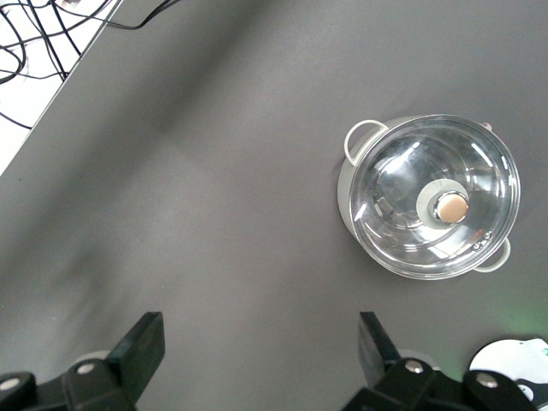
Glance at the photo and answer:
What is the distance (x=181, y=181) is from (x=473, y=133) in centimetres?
48.1

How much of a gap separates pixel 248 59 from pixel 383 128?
0.875 feet

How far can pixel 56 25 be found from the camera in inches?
22.90

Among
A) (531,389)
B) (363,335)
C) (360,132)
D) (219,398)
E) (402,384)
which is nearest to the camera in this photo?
(402,384)

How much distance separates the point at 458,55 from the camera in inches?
21.90

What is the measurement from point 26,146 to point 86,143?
11.8cm

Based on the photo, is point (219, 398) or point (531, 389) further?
point (219, 398)

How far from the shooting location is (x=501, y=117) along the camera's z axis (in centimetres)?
57.1

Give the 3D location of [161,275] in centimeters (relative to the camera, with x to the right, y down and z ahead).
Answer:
(-22.8, 13.6, 65.3)

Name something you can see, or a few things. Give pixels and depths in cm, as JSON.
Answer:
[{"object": "steel pot", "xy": [433, 195], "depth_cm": 42.7}]

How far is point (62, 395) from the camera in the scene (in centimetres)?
9.9

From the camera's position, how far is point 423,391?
94 millimetres

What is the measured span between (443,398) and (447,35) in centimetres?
61.7

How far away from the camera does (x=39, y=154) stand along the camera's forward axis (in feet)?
2.035

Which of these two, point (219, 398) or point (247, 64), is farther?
point (219, 398)

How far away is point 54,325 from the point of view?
686 millimetres

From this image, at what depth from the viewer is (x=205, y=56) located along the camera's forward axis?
57.6 cm

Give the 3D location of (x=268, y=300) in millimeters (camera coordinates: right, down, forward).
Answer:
(-16, 185, 652)
